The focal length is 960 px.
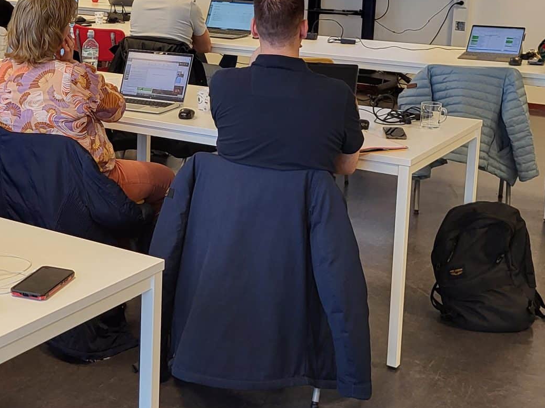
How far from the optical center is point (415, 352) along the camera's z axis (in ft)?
11.8

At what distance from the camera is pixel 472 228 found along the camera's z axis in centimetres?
381

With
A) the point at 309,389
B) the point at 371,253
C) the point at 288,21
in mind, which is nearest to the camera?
the point at 288,21

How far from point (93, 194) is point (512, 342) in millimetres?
1699

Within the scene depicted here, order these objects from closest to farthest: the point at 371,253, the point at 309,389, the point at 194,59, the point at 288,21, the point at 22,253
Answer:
the point at 22,253 → the point at 288,21 → the point at 309,389 → the point at 371,253 → the point at 194,59

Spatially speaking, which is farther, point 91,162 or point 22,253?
point 91,162

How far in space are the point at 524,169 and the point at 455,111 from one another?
0.41m

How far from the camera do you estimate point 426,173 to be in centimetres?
486

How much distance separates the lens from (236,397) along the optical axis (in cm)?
316

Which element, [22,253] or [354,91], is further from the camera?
[354,91]

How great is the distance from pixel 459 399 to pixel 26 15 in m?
1.87

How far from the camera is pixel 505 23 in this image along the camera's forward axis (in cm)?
829

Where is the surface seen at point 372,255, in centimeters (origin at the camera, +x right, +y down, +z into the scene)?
(44, 23, 458)

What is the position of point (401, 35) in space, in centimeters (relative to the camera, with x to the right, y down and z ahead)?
(113, -150, 865)

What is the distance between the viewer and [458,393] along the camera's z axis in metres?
3.31

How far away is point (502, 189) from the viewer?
5.08 m

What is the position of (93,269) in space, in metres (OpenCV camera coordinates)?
(-0.40, 0.15, 2.14)

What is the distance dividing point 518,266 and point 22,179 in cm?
196

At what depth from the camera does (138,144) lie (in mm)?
4271

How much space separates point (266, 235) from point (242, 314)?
9.8 inches

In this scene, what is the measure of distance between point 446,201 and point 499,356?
77.6 inches

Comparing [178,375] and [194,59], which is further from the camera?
[194,59]

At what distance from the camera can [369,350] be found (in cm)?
297
